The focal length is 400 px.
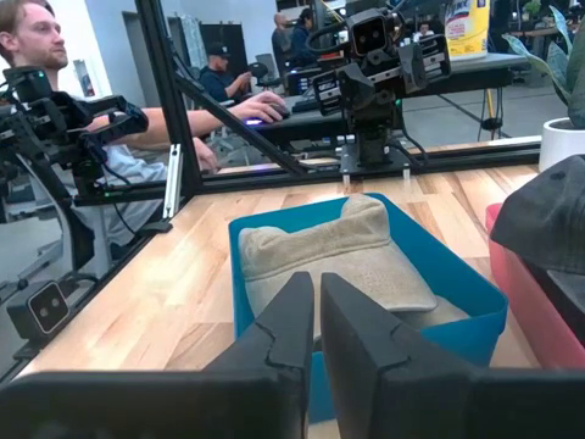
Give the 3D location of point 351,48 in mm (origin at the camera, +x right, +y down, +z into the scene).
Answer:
(81, -236, 545)

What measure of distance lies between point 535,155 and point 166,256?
0.634 meters

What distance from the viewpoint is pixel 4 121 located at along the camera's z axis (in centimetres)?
67.5

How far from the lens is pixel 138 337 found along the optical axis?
41.1 cm

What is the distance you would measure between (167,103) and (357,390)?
747 mm

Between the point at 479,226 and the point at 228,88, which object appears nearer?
the point at 479,226

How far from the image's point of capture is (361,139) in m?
0.725

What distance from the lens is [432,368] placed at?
2.33 inches

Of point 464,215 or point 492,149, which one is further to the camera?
point 492,149

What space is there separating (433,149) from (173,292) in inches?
22.52

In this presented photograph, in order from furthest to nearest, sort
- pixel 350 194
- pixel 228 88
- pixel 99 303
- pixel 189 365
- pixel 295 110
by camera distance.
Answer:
pixel 228 88 > pixel 295 110 > pixel 350 194 > pixel 99 303 > pixel 189 365

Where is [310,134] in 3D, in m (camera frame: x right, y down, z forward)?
(0.043, -0.208, 0.974)

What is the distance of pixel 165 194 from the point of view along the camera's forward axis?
0.755 meters

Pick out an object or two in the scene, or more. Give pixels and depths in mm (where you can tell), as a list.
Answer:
- bin (317,320)
- beige hat (344,264)
- desk (313,126): 962 mm

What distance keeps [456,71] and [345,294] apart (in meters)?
1.017

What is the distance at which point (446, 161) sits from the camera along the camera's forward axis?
714 millimetres

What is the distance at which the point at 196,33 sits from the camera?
3555 millimetres

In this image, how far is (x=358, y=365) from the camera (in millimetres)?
74
